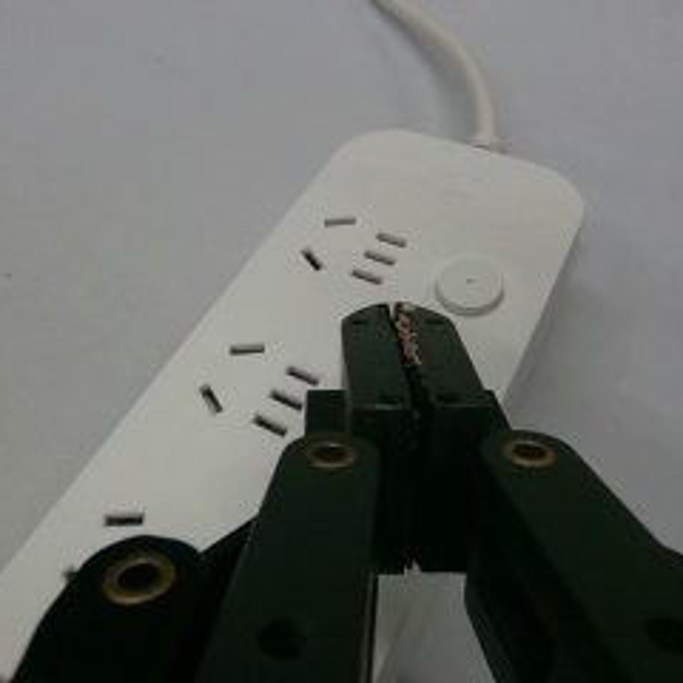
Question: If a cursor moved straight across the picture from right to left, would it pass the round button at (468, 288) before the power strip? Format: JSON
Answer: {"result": "yes"}

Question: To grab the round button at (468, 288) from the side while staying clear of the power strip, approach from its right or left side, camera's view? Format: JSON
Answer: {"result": "right"}

